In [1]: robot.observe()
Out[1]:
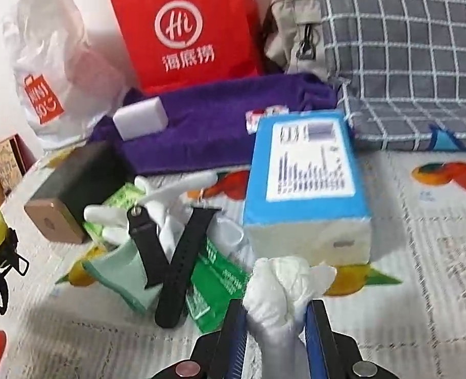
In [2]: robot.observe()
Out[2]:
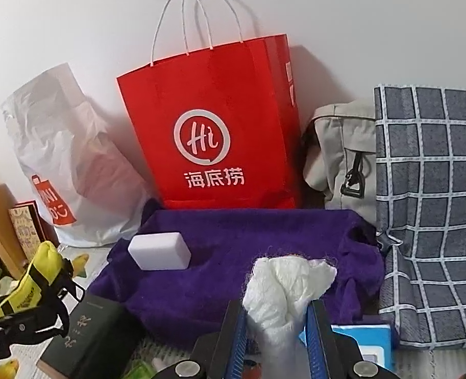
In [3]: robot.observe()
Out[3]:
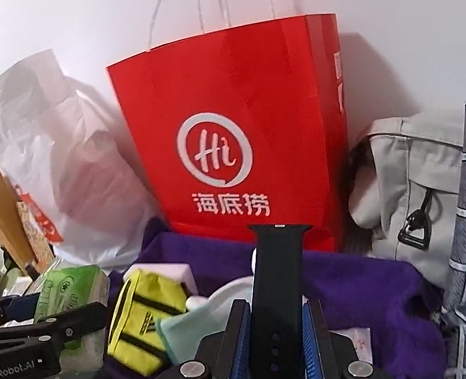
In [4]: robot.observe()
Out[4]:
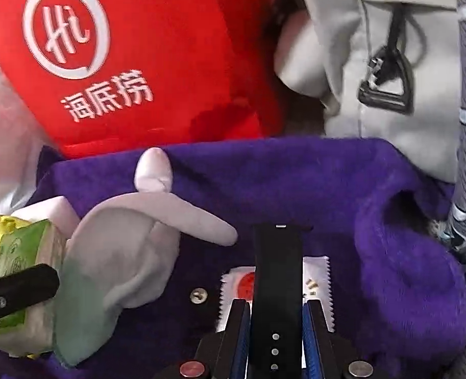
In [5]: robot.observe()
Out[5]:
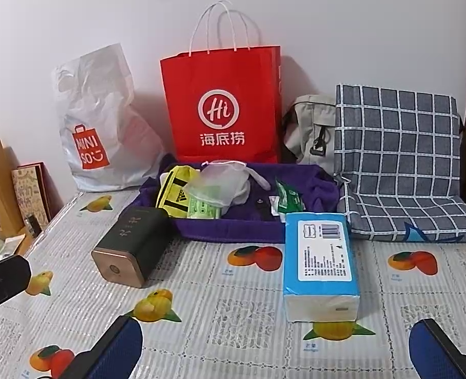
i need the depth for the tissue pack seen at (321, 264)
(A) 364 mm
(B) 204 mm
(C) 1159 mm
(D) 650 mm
(A) 364 mm
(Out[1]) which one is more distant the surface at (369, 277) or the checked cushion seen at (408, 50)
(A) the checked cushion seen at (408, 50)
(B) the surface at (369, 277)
(A) the checked cushion seen at (408, 50)
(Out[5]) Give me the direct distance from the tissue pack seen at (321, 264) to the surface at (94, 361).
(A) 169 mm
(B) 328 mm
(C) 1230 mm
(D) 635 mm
(B) 328 mm
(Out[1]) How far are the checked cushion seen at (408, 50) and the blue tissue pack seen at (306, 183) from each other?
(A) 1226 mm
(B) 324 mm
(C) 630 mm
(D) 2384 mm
(B) 324 mm
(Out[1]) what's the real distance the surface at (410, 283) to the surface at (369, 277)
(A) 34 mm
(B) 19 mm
(A) 34 mm
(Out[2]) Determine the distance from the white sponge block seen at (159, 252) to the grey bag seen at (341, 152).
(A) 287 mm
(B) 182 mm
(A) 287 mm
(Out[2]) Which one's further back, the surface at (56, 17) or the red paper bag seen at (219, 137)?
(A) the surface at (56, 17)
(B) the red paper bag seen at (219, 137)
(A) the surface at (56, 17)
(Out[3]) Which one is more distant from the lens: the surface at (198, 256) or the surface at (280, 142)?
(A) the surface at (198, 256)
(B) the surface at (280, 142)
(A) the surface at (198, 256)
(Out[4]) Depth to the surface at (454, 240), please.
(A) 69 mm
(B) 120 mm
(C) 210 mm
(B) 120 mm
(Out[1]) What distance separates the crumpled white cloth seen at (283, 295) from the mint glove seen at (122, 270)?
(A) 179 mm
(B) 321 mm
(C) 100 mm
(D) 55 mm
(A) 179 mm
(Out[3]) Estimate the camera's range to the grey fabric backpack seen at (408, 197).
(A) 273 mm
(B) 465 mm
(A) 273 mm
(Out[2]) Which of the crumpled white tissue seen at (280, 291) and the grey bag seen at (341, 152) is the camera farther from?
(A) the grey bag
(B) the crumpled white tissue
(A) the grey bag
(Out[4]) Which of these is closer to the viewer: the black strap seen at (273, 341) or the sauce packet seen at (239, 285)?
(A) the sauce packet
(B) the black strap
(B) the black strap
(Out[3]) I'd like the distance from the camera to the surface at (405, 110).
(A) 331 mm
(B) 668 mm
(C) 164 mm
(A) 331 mm
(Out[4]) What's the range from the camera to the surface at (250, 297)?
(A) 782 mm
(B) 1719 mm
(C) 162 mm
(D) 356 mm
(C) 162 mm
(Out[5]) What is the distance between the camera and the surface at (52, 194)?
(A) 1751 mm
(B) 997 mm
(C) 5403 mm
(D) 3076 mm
(B) 997 mm
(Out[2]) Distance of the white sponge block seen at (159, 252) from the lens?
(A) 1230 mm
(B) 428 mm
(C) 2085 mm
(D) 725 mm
(B) 428 mm
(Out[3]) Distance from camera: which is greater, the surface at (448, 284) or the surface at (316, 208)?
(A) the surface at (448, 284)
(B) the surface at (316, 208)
(B) the surface at (316, 208)
